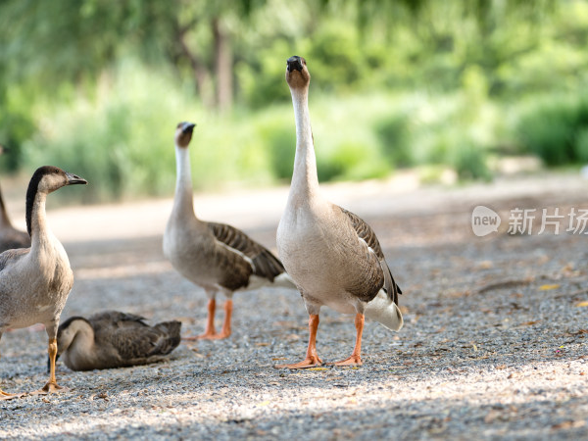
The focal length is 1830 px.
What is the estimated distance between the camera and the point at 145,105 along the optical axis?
40380 millimetres

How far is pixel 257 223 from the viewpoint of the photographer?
30204 mm

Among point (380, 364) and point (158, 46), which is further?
point (158, 46)

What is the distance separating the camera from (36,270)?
10049 mm

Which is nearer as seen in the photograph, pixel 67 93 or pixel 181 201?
pixel 181 201

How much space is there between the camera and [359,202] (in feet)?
115

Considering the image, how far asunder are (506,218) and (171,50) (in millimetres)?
38715

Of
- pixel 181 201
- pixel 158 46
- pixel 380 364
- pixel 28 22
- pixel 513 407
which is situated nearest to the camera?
pixel 513 407

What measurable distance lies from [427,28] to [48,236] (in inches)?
894

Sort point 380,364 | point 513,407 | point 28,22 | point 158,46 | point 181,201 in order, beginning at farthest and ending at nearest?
point 158,46, point 28,22, point 181,201, point 380,364, point 513,407

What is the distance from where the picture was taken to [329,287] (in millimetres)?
10429

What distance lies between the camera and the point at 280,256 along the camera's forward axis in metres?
10.5

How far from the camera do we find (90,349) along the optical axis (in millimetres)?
11838

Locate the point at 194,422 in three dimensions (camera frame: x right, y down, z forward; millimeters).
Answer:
(-457, 930, 8399)

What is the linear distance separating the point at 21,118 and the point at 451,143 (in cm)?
1654

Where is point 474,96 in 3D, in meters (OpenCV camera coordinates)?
(5.20, -3.56, 52.55)

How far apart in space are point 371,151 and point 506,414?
39.5 m

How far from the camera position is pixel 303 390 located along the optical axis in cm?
940

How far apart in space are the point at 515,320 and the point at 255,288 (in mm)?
2586

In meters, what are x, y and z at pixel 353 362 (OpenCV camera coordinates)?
(0.35, 0.83, 10.68)

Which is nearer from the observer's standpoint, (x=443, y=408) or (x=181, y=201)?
(x=443, y=408)

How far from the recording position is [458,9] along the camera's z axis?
3184cm

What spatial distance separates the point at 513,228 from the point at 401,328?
10607 mm
